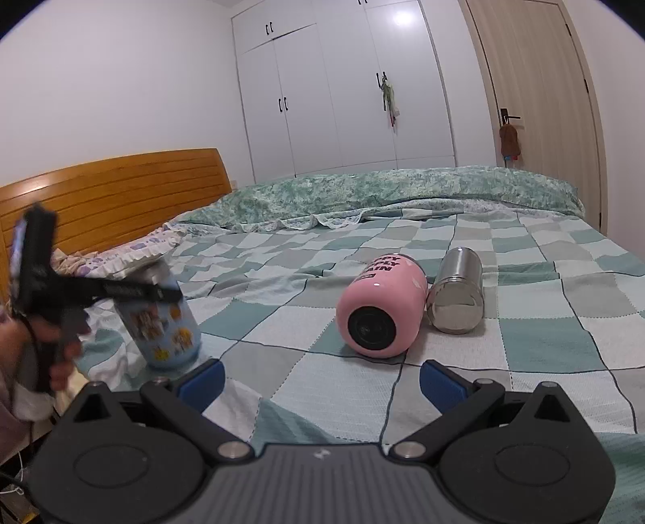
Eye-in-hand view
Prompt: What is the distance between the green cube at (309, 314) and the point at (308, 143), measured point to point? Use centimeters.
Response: There isn't a green cube in this view.

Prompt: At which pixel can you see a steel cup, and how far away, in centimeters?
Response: (455, 296), 29.3 centimeters

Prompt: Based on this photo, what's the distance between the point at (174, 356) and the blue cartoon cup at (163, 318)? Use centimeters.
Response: 4.9 centimeters.

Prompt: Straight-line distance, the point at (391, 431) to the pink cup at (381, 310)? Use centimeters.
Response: 10.7 centimeters.

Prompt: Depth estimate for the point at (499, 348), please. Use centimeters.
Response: 25.5 centimeters.

